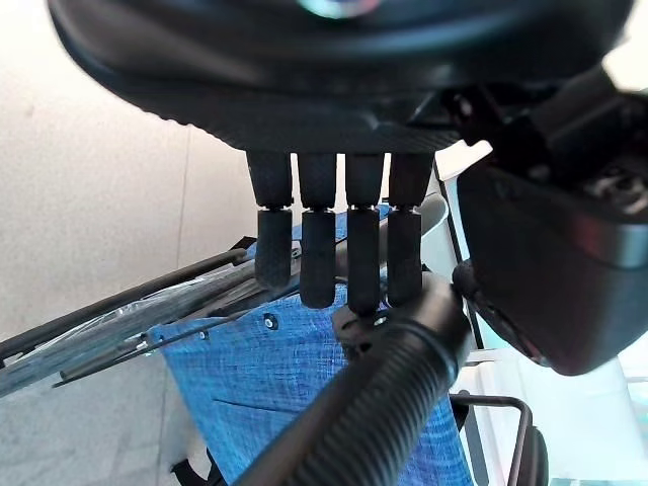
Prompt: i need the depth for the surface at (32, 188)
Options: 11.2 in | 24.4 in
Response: 24.4 in

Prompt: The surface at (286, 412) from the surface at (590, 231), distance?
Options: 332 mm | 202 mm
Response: 332 mm

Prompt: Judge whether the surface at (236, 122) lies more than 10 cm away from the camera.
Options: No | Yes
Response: No

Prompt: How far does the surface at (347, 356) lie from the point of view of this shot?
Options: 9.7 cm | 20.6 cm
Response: 9.7 cm

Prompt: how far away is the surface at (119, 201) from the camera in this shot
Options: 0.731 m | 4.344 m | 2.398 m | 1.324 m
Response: 0.731 m

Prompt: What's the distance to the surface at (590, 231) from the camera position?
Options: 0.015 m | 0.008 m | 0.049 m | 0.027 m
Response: 0.049 m

